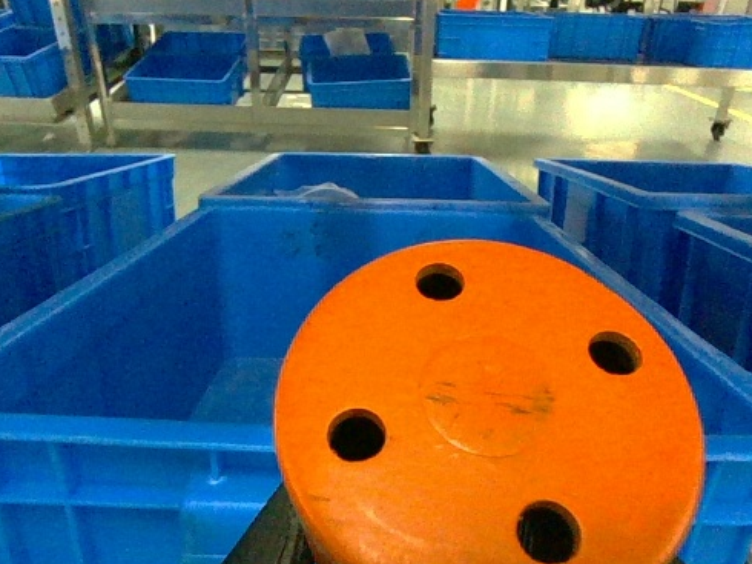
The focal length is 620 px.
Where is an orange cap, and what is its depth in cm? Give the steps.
Location: (487, 423)
Opposite edges: (283, 369), (695, 506)
Apparent size = sqrt((695 - 283)^2 + (506 - 369)^2) = 434 px
True size ≈ 4.6 cm
Depth = focal length * true size / apparent size = 620 * 4.6 / 434 = 6.6 cm
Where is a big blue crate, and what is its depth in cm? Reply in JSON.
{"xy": [88, 447], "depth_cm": 20.1}
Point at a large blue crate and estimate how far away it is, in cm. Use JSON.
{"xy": [616, 205], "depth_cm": 68.8}
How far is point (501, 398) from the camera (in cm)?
6.2
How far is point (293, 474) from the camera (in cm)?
6.4
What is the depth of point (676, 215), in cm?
59.7
